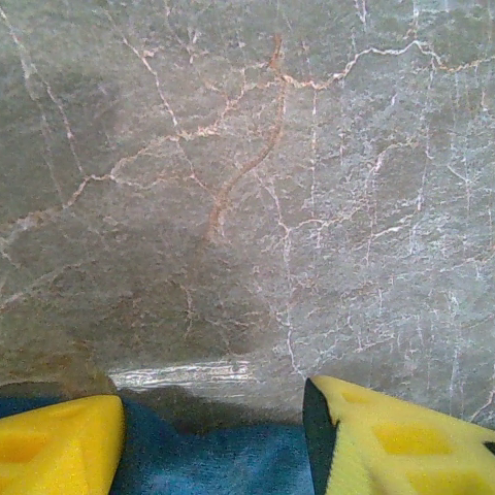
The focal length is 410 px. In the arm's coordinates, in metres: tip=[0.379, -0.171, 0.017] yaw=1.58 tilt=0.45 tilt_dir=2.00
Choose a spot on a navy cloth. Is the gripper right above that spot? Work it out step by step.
Navy cloth: pixel (246, 459)
Going straight down, the gripper lands at: (196, 382)
Error right in the image ≈ 0.010 m
Error up in the image ≈ -0.020 m
Image right, in the arm's axes = (cos(yaw), sin(yaw)) = (cos(1.58), sin(1.58)) = (-0.009, 1.000)
Image up, in the arm's axes = (-sin(yaw), cos(yaw)) = (-1.000, -0.009)
Move = error right × image right + error up × image up = 0.010 × (-0.009, 1.000) + (-0.020) × (-1.000, -0.009) = (0.020, 0.010) m
Target = tip + move = (0.379, -0.171) + (0.020, 0.010) = (0.399, -0.161) m
Length of the move = √(0.020² + 0.010²) = 0.022 m
Lined up (within 0.02 m)? 0.022 ≥ 0.02, so no
